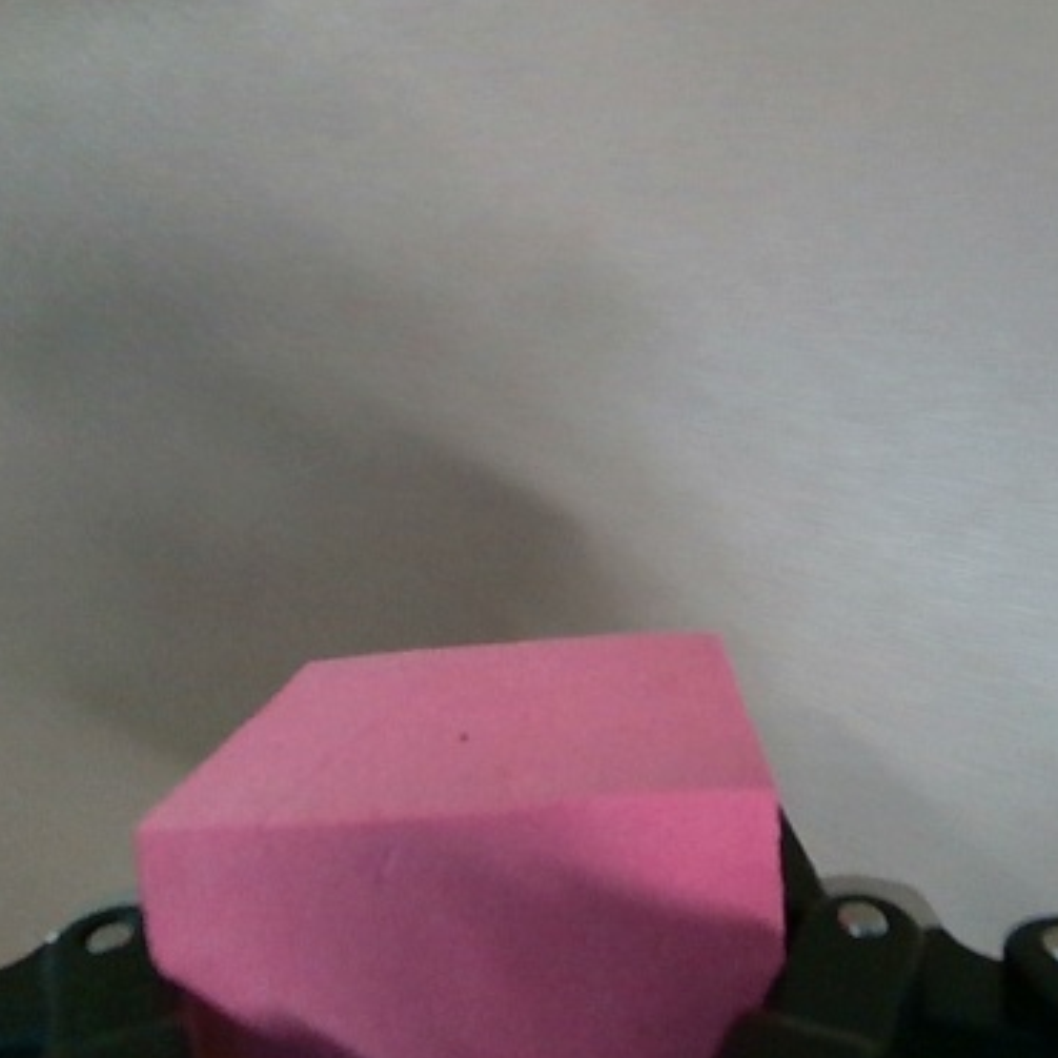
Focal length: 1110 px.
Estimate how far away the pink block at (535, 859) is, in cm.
10.4
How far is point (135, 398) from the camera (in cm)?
22.1
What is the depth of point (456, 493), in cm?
22.1
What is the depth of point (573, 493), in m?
0.22
